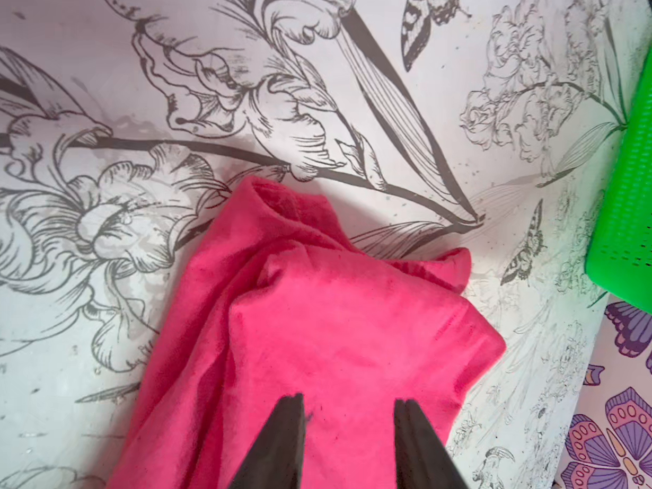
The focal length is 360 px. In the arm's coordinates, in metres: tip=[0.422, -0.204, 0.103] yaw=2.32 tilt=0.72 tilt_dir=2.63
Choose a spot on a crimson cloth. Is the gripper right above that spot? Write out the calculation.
Crimson cloth: pixel (294, 316)
Where the gripper would land: (255, 320)
Offset right in the picture ≈ 0.017 m
Offset up in the picture ≈ -0.004 m
Picture right, in the arm's axes = (cos(yaw), sin(yaw)) = (cos(2.32), sin(2.32)) = (-0.681, 0.732)
Picture up, in the arm's axes = (-sin(yaw), cos(yaw)) = (-0.732, -0.681)
Move = offset right × picture right + offset up × picture up = 0.017 × (-0.681, 0.732) + (-0.004) × (-0.732, -0.681) = (-0.009, 0.015) m
New position = tip + move = (0.422, -0.204) + (-0.009, 0.015) = (0.413, -0.189) m
Distance to move = √((-0.009)² + 0.015²) = 0.017 m
Lined up (within 0.02 m)? 0.017 < 0.02, so yes
